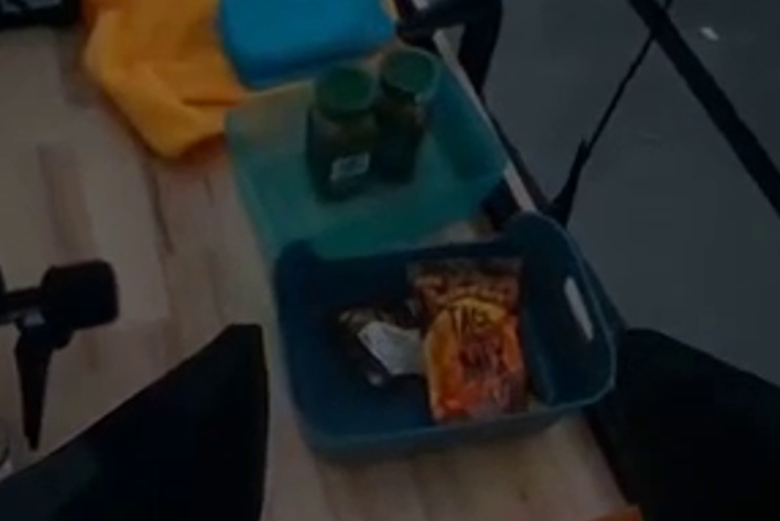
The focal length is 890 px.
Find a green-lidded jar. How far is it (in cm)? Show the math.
Position in the image: (345, 96)
Opposite edges: (342, 69), (342, 197)
Span in pixels = 197 - 69 = 128 px
Actual span: about 9.8 cm
Depth = focal length * actual span / span in pixels = 890 * 9.8 / 128 = 68.1 cm
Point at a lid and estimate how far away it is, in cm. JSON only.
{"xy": [410, 69], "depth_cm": 64.4}
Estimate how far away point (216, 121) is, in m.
0.694
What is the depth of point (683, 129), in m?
1.949
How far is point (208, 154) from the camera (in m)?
0.704
